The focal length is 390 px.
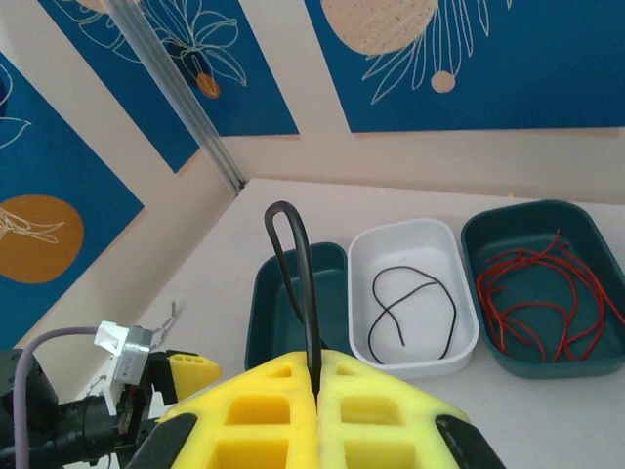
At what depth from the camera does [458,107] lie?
59.3 centimetres

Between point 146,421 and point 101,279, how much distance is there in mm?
509

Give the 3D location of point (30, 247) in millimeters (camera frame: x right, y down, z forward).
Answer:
(-500, 23, 679)

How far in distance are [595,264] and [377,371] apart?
0.548 metres

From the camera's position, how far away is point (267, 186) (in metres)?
0.960

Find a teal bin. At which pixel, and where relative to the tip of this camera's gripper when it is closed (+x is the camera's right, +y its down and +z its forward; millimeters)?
(488, 230), offset (271, -40, 491)

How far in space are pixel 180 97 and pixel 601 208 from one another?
0.839 meters

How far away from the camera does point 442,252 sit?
617 mm

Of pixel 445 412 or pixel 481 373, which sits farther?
pixel 481 373

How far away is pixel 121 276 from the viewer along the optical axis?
32.58 inches

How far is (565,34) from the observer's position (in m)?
0.455

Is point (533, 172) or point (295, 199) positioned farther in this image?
point (295, 199)

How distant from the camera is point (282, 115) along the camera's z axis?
0.793 m

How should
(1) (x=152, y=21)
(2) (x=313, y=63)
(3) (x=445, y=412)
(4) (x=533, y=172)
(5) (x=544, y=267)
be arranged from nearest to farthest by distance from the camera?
(3) (x=445, y=412), (5) (x=544, y=267), (4) (x=533, y=172), (2) (x=313, y=63), (1) (x=152, y=21)

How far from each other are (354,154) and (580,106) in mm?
383

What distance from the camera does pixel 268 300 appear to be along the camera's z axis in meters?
0.663

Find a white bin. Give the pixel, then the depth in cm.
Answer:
(459, 337), 52.2 cm

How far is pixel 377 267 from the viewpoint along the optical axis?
65.2cm

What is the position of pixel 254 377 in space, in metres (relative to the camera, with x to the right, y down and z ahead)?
(-0.011, 0.029, 0.076)
